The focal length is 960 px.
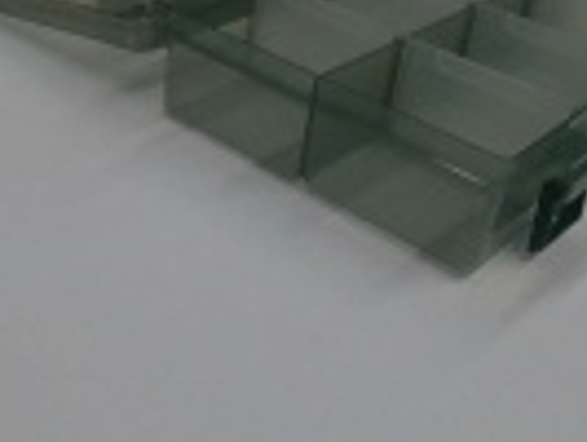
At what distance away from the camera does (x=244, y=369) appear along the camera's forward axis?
9.85 inches

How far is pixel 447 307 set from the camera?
0.283 m

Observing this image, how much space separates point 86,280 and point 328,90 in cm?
9.4

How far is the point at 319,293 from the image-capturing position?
0.279 metres

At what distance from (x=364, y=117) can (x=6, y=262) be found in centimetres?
11.3

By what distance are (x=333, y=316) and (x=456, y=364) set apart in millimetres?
36

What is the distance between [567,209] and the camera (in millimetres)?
311

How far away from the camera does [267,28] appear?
360mm

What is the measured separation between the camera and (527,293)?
294 mm

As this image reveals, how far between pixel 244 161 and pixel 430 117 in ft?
0.209

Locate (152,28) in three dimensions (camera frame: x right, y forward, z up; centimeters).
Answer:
(-5.1, 33.5, 6.7)

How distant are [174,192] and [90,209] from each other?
0.097 ft

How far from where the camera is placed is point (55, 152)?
317 millimetres

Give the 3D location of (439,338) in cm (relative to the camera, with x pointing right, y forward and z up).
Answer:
(3.9, 27.2, -3.2)

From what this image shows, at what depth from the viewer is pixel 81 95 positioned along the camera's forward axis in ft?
1.144

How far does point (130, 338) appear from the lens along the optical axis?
252 mm

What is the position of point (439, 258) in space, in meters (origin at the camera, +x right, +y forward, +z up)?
(0.043, 0.301, -0.012)
